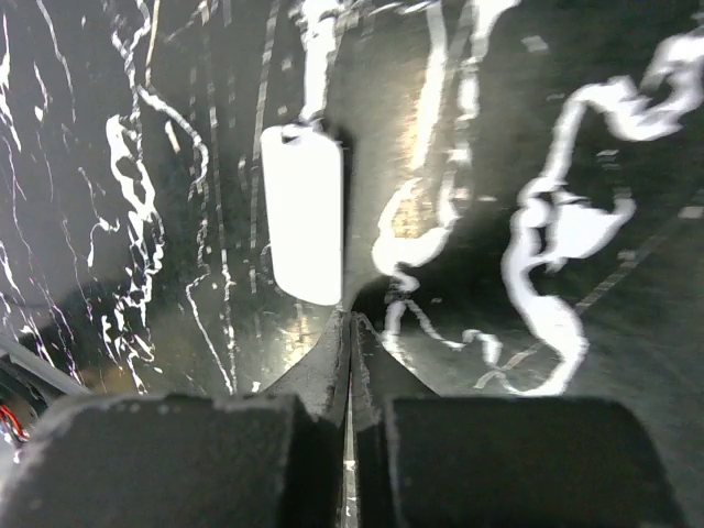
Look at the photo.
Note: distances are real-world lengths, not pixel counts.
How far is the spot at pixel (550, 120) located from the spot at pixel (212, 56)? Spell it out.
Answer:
four inches
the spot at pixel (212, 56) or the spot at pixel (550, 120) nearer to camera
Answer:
the spot at pixel (550, 120)
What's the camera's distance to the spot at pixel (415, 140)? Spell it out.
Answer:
five inches
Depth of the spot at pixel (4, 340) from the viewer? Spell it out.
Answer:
fourteen inches
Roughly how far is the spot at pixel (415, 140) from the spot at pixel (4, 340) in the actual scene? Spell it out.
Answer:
sixteen inches
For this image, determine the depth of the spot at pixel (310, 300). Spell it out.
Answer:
six inches
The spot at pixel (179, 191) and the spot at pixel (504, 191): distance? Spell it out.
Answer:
five inches
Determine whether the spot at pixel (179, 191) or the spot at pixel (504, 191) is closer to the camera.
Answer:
the spot at pixel (504, 191)
